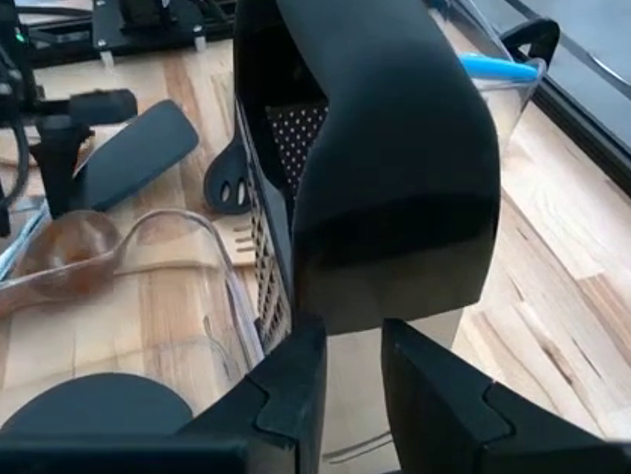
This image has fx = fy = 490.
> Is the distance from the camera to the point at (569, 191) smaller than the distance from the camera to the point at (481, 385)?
no
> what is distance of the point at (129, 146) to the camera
41.3 cm
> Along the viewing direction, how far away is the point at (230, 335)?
32.7 cm
